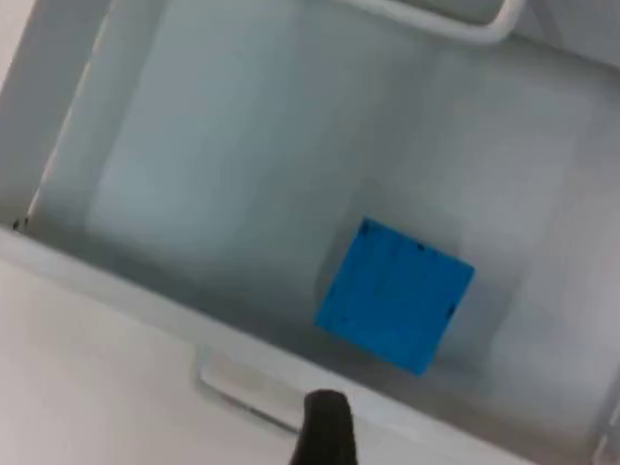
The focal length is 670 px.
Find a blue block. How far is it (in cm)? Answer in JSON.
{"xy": [396, 292], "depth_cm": 27.3}
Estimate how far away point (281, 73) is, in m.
0.336
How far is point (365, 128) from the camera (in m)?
0.336
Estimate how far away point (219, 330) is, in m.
0.270
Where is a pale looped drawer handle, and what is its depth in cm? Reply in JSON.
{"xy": [474, 34], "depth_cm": 21.1}
